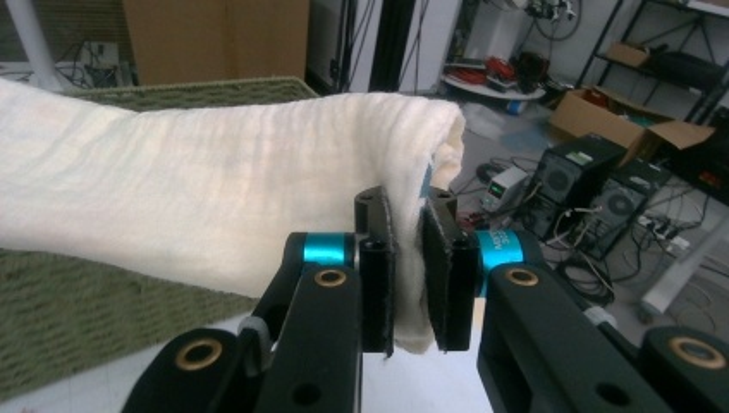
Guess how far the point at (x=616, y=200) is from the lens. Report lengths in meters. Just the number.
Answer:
1.396
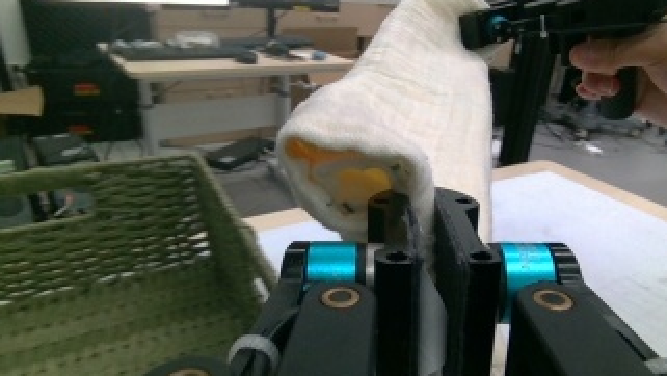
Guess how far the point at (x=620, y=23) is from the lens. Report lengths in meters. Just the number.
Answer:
0.275
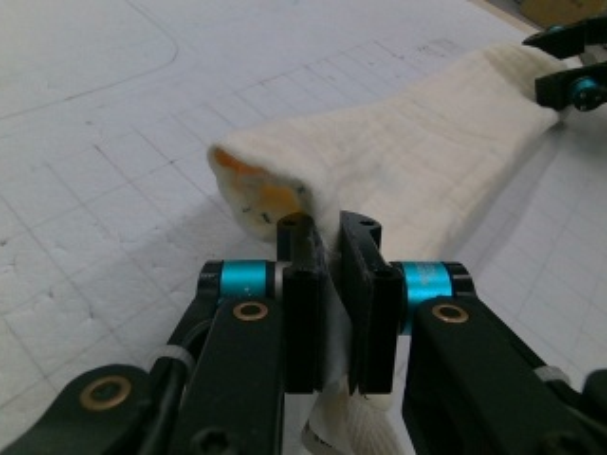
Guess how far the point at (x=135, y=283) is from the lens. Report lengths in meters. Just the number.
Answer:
0.134
